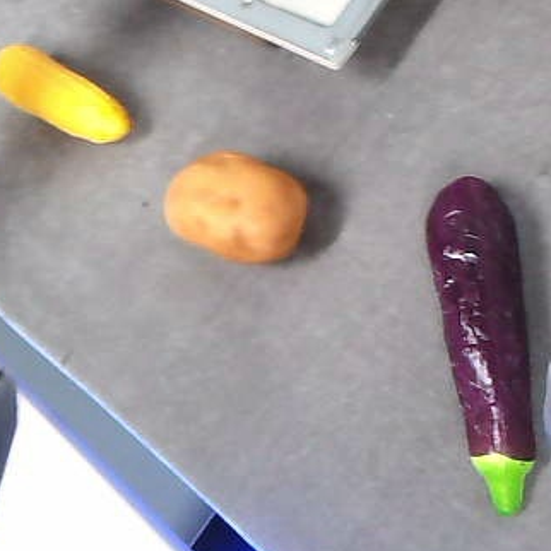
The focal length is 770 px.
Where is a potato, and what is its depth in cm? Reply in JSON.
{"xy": [238, 207], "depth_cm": 43.1}
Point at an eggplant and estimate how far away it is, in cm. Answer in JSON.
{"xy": [471, 225], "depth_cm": 39.2}
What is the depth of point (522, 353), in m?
0.376
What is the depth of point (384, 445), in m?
0.408
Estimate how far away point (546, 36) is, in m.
0.458
